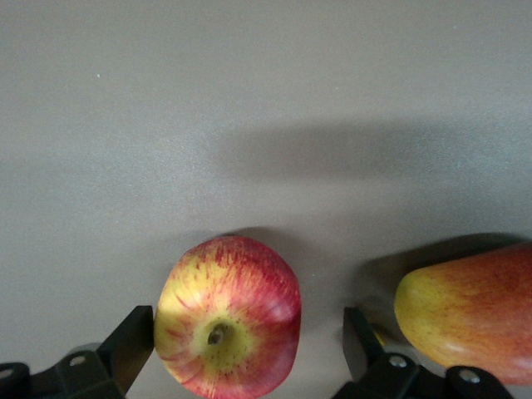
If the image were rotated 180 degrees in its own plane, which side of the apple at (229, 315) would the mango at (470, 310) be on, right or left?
left
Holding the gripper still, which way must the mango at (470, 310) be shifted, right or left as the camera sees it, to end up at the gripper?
left
